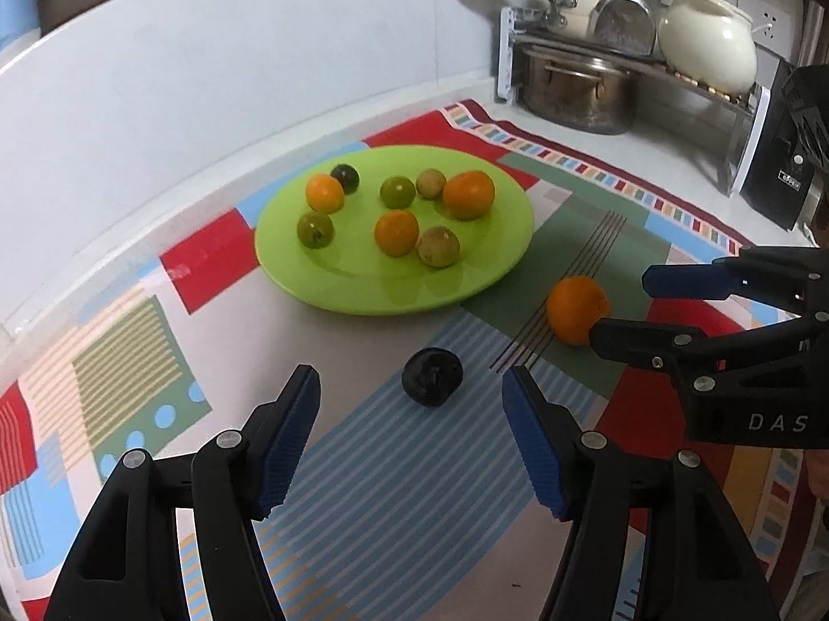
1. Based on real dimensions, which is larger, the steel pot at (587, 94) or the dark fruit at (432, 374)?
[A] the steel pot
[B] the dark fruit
[A] the steel pot
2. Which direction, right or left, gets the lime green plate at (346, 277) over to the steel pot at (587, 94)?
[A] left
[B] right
[B] right
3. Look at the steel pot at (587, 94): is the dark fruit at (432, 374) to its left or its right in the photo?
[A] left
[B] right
[A] left
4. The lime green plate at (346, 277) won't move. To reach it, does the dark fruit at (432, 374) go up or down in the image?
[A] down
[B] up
[B] up
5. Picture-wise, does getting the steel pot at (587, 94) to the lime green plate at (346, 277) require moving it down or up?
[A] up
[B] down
[B] down
